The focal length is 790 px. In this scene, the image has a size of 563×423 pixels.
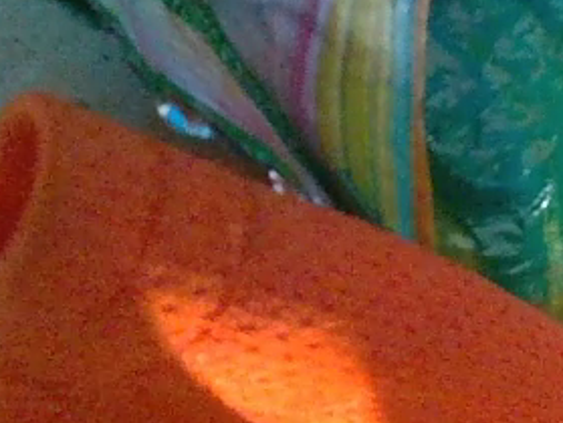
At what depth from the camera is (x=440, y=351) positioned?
0.212 ft

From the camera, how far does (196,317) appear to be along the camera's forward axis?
2.28 inches

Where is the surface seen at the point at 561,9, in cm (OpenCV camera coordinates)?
(2.2, -1.6, 6.1)

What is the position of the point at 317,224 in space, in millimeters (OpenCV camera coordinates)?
(3, 1, 62)

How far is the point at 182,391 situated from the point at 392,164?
24mm

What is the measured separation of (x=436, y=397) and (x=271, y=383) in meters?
0.015

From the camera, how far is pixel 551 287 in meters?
0.073

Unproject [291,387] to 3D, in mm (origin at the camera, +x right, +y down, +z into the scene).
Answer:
(1, 14, 62)

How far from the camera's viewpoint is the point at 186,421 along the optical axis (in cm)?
6.2

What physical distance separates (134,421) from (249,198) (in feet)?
0.064

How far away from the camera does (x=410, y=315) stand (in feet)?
0.208

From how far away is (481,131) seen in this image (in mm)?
62

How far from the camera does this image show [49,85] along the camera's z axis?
67 mm

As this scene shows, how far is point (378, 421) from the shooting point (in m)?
0.065

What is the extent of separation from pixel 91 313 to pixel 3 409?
0.010m

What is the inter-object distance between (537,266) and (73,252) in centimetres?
4.0

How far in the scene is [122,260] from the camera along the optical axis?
5.7cm
